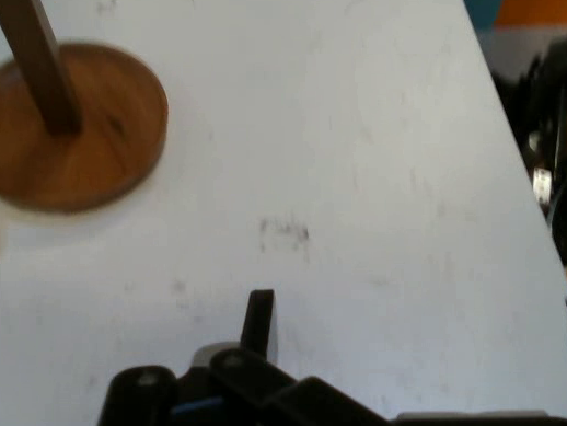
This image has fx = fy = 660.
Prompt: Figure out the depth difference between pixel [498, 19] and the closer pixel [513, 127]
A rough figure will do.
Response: 36 cm

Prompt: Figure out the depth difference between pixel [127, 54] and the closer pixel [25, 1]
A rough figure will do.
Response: 14 cm

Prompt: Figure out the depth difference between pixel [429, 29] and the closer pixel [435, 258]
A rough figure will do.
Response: 11 cm

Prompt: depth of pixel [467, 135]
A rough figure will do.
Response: 50 cm

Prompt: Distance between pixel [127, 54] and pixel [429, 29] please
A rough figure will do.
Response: 25 cm

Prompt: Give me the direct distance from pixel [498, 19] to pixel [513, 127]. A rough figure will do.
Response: 46 cm

